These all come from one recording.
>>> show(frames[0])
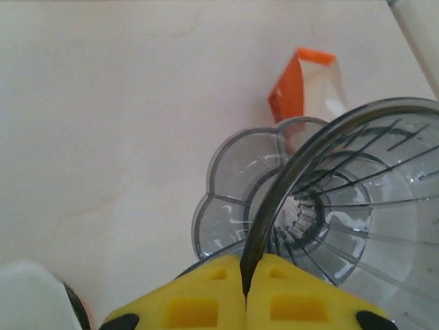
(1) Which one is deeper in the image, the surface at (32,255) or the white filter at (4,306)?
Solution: the surface at (32,255)
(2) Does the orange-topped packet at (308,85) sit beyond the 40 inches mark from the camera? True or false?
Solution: false
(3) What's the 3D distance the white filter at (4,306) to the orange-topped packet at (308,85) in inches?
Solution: 14.1 inches
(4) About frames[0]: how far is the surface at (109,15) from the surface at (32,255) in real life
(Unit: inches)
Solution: 12.8 inches
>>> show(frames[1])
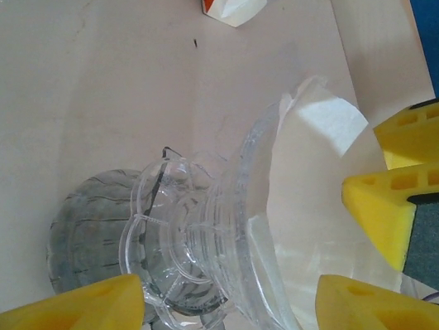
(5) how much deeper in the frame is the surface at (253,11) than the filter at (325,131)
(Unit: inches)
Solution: 9.8 inches
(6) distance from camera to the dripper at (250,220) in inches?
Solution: 3.6 inches
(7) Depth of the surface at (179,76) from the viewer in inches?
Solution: 12.9 inches
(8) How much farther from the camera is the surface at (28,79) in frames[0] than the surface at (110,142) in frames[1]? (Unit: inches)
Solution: 6.5 inches
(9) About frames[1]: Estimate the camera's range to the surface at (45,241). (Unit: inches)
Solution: 8.4 inches
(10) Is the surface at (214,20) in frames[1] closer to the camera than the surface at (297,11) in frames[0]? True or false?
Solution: true
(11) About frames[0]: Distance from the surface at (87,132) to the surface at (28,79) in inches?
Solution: 3.7 inches
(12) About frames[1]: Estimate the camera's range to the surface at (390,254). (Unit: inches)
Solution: 5.0 inches
